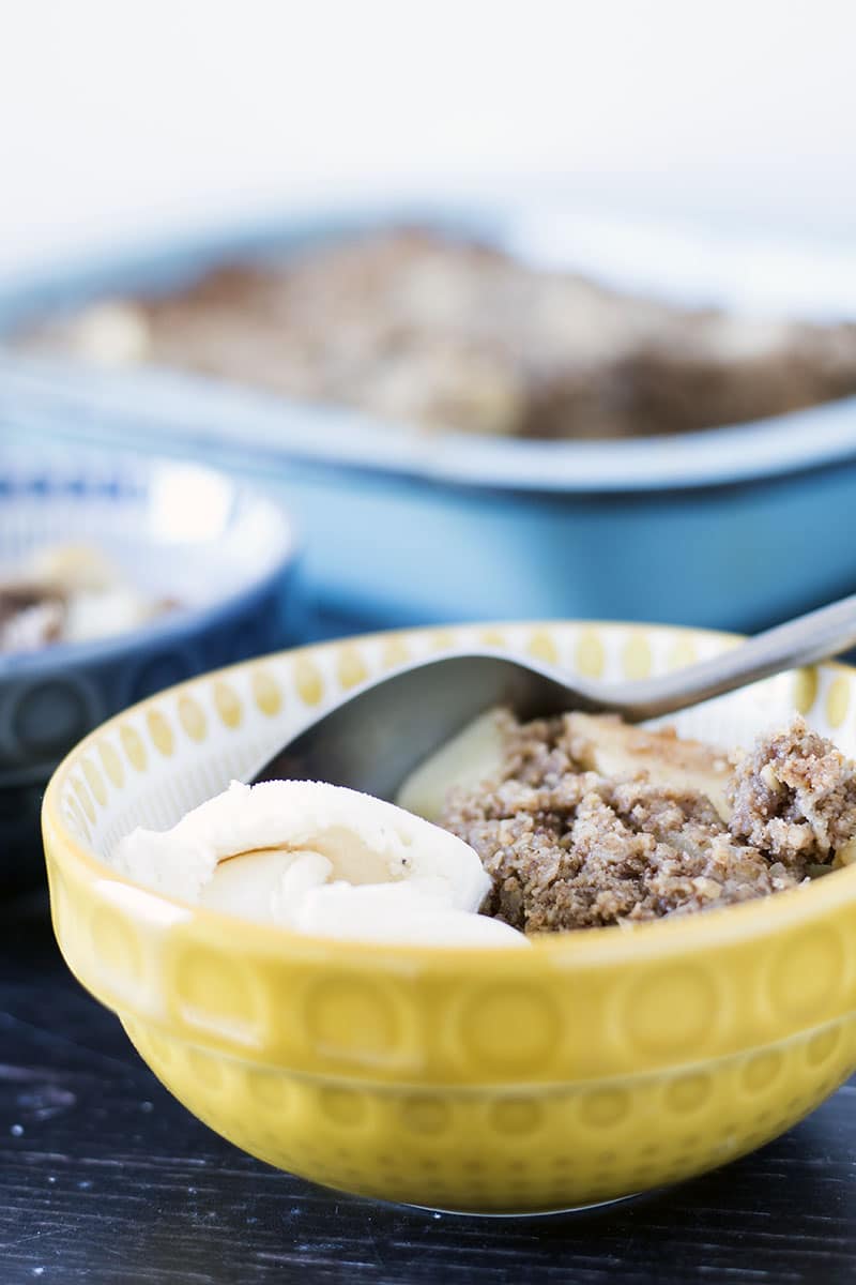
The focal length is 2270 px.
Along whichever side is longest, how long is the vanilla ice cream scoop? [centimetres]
Roughly 6.0 cm
